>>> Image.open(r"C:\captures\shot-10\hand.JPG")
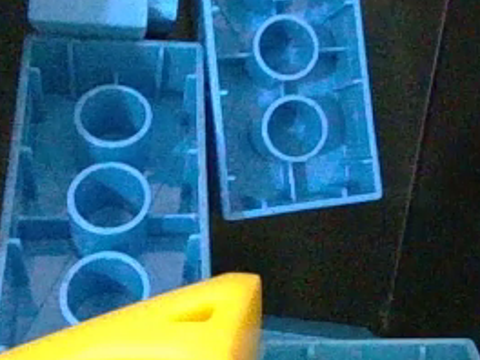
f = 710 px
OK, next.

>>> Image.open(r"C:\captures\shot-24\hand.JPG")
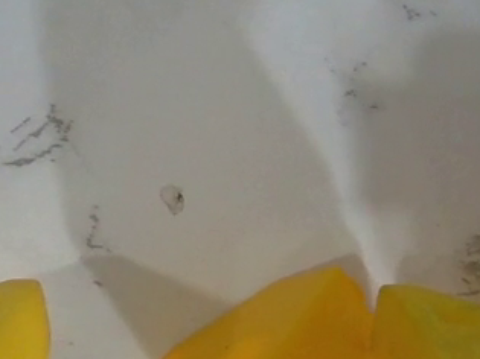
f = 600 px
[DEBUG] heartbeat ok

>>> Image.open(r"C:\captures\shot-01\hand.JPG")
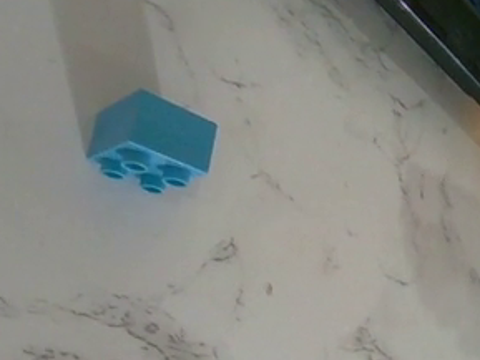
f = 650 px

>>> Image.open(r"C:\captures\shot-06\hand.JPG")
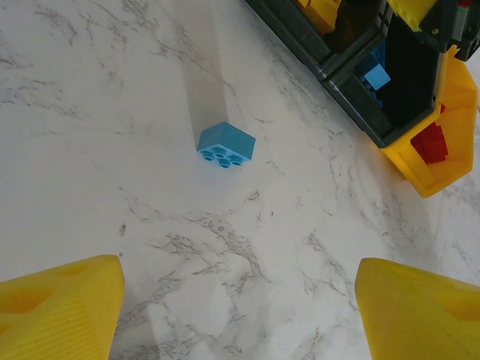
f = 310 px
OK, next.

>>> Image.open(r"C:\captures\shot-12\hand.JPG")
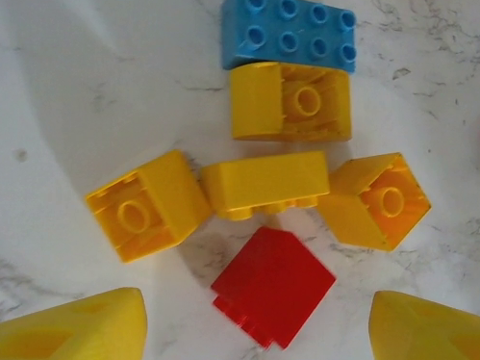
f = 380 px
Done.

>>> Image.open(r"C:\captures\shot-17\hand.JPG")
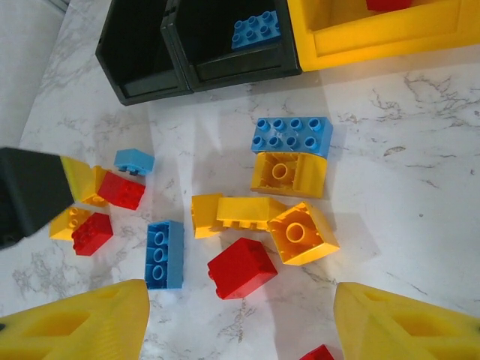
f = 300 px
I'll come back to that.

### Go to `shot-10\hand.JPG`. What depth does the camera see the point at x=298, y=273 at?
The z-distance from the camera to the point at x=298, y=273 is 0.160 metres.

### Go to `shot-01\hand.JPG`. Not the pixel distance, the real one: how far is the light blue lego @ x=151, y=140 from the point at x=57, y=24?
A string stretched from the light blue lego @ x=151, y=140 to the point at x=57, y=24 would measure 0.060 metres.

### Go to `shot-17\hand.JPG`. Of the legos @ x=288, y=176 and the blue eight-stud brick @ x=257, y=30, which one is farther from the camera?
In terms of distance to the camera, between the blue eight-stud brick @ x=257, y=30 and the legos @ x=288, y=176 the larger belongs to the blue eight-stud brick.

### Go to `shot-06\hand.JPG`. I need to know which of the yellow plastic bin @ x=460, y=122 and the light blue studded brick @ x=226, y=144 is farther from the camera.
For the yellow plastic bin @ x=460, y=122 versus the light blue studded brick @ x=226, y=144, the deeper object is the yellow plastic bin.

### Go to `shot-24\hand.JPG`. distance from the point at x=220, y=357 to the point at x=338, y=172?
Taking depth into account, the point at x=220, y=357 and the point at x=338, y=172 are 0.041 metres apart.

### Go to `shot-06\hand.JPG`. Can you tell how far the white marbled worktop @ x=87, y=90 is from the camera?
The white marbled worktop @ x=87, y=90 sits 0.200 metres from the camera.

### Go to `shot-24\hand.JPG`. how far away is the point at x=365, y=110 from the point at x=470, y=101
The actual distance between the point at x=470, y=101 and the point at x=365, y=110 is close to 0.021 metres.

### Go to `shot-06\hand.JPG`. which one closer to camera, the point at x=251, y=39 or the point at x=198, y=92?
Of the point at x=251, y=39 and the point at x=198, y=92, the one in front from the camera's view is the point at x=198, y=92.

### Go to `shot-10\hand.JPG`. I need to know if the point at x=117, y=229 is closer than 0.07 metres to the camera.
No.

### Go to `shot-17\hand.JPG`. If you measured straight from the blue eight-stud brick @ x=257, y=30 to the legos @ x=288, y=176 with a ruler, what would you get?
distance from the blue eight-stud brick @ x=257, y=30 to the legos @ x=288, y=176 is roughly 0.160 metres

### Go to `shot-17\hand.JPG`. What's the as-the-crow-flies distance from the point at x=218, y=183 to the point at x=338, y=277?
The direct distance between the point at x=218, y=183 and the point at x=338, y=277 works out to 0.141 metres.

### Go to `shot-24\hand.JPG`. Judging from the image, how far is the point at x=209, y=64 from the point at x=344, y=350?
The point at x=344, y=350 lies at a distance from the point at x=209, y=64 of about 0.054 metres.

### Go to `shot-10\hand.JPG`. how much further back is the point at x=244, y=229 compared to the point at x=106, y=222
The difference in camera distance, the point at x=244, y=229 minus the point at x=106, y=222, is 0.024 metres.

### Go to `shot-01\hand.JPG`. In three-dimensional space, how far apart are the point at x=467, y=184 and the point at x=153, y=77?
As the crow flies, the point at x=467, y=184 to the point at x=153, y=77 is 0.203 metres.

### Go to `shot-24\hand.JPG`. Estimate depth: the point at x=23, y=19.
From the lens, the point at x=23, y=19 is about 0.102 metres away.

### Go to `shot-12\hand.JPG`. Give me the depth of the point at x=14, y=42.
The z-distance from the camera to the point at x=14, y=42 is 0.150 metres.

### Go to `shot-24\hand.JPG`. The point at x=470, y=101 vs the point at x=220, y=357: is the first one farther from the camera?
Yes.

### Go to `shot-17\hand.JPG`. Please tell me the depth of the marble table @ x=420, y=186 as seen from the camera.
In camera coordinates, the marble table @ x=420, y=186 has a depth of 0.201 metres.

